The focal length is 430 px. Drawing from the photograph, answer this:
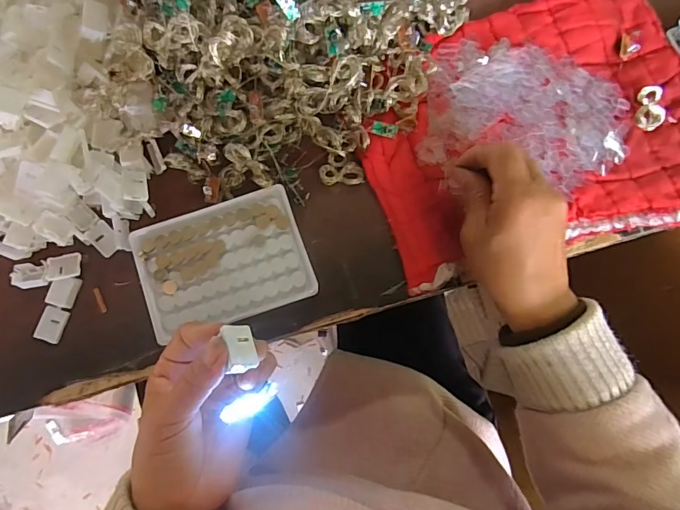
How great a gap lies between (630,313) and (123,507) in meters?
0.86

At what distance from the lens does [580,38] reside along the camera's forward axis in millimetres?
412

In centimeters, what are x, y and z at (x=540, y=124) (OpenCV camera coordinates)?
(17.1, -11.3, 39.5)

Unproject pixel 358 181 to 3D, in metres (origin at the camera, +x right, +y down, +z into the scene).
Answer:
(0.014, -0.063, 0.376)

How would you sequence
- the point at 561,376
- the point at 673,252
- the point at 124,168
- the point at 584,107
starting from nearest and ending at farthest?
1. the point at 561,376
2. the point at 124,168
3. the point at 584,107
4. the point at 673,252

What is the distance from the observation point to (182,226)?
0.34 meters

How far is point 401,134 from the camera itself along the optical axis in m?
0.38

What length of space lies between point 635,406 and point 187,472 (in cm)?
28.9

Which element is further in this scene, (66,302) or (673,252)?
(673,252)

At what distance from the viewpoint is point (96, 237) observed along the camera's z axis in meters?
0.34

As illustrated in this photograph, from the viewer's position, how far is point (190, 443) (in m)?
0.25

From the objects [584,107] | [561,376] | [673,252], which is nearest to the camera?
[561,376]

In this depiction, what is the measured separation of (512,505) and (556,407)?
136mm

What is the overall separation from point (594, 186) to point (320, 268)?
242mm

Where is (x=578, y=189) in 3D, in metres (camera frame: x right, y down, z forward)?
(0.198, -0.055, 0.387)

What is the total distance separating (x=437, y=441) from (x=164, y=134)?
362 mm

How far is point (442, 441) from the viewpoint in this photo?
404mm

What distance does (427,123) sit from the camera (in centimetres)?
39.0

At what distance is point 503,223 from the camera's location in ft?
1.00

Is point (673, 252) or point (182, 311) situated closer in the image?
point (182, 311)

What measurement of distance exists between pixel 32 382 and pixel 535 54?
51.2 centimetres

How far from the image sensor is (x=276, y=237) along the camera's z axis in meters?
0.35

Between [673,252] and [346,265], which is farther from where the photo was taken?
[673,252]
